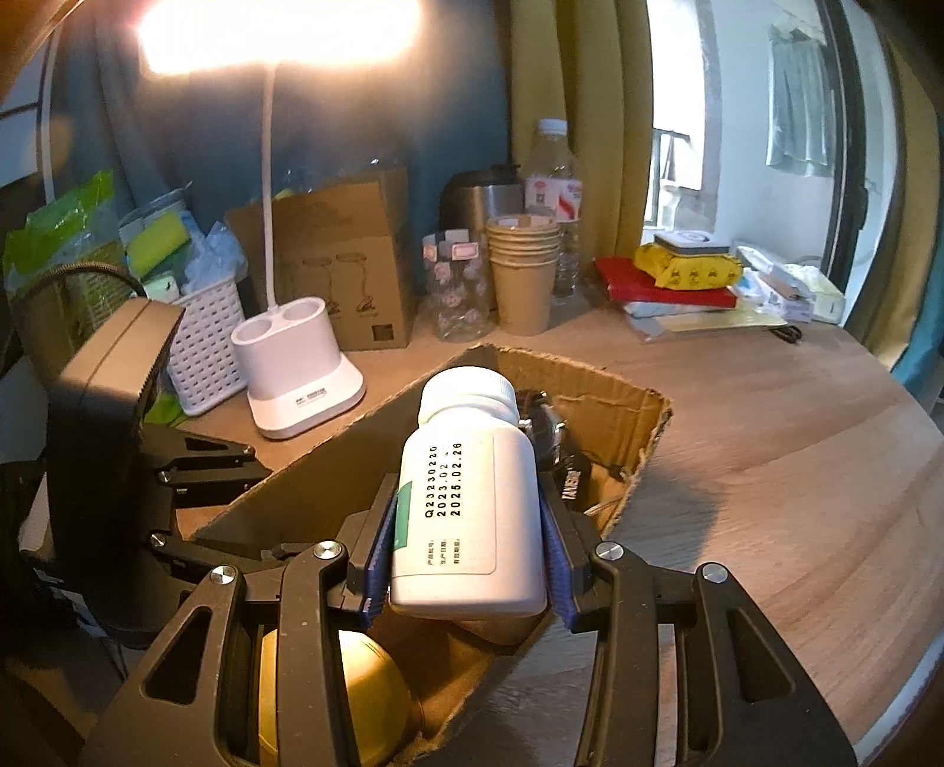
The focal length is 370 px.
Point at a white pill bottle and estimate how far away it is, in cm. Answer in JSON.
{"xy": [468, 501], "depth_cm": 8.6}
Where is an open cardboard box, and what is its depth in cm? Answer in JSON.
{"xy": [613, 383], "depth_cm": 19.2}
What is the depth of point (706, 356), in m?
0.32
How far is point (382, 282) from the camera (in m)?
0.33
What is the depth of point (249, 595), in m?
0.06
